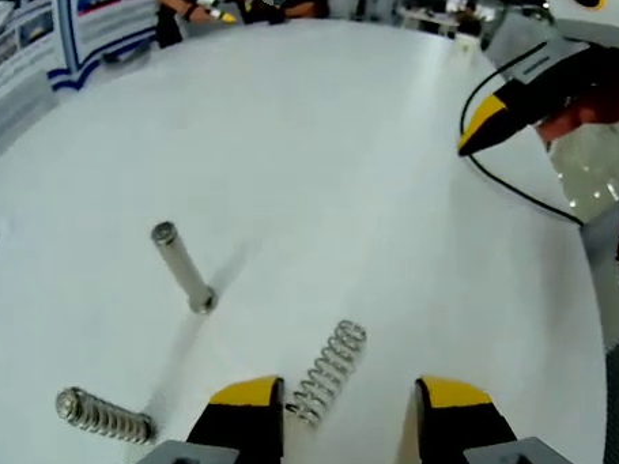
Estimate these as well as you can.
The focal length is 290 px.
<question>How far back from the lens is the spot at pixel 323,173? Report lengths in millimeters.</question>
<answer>227</answer>
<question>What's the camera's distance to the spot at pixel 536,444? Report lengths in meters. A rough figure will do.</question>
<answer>0.04</answer>
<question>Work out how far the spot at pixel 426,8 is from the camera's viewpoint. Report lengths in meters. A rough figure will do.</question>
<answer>3.66</answer>
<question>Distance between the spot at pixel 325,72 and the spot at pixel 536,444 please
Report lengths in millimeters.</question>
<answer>506</answer>
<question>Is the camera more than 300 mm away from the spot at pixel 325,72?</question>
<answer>Yep</answer>
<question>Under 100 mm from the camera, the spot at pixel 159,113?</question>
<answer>Nope</answer>
